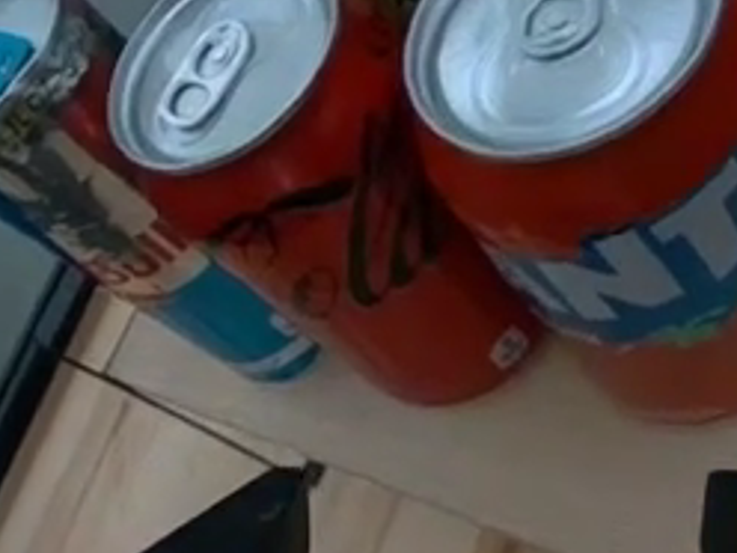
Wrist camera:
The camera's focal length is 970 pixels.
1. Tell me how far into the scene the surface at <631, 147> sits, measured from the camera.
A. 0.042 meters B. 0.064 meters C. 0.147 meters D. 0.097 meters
C. 0.147 meters
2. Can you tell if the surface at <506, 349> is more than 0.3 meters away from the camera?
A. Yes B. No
B. No
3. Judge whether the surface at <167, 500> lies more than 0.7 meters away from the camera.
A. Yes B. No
B. No
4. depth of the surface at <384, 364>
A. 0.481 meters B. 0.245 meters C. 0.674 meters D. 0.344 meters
B. 0.245 meters
